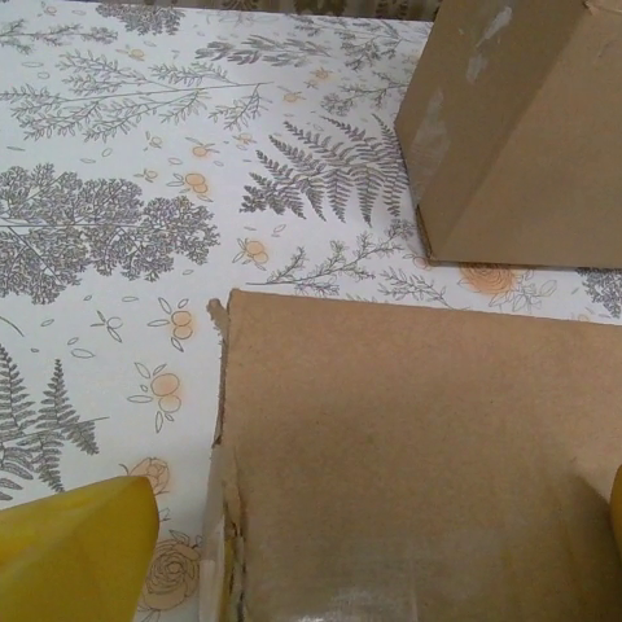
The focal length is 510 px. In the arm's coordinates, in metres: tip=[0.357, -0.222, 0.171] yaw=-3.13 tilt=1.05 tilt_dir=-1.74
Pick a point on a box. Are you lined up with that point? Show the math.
Box: at (594, 132)
Where the gripper would land if lowered straight down: (379, 496)
Gap right in the picture ≈ 0.123 m
Gap up in the picture ≈ 0.186 m
Picture right, in the arm's axes = (cos(yaw), sin(yaw)) = (cos(-3.13), sin(-3.13)) = (-1.000, -0.012)
Picture up, in the arm's axes = (-sin(yaw), cos(yaw)) = (0.012, -1.000)
Move = gap right × picture right + gap up × picture up = 0.123 × (-1.000, -0.012) + 0.186 × (0.012, -1.000) = (-0.121, -0.187) m
New position = tip + move = (0.357, -0.222) + (-0.121, -0.187) = (0.236, -0.409) m
Distance to move = √((-0.121)² + (-0.187)²) = 0.223 m
Lined up (within 0.02 m)? 0.223 ≥ 0.02, so no
